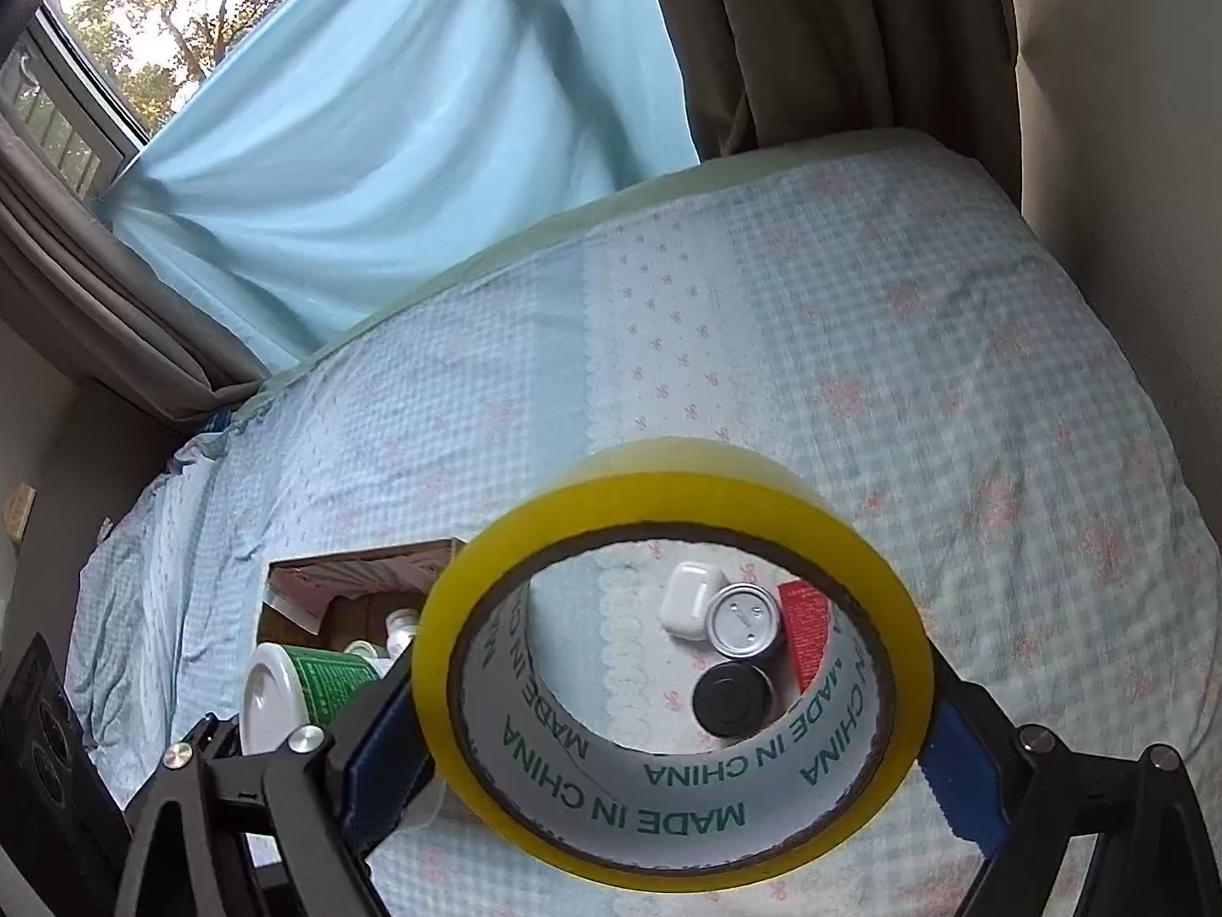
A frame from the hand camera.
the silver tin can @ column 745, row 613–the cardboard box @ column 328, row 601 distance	488 millimetres
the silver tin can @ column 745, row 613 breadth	52 millimetres
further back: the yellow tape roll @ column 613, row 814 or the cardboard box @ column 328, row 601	the cardboard box
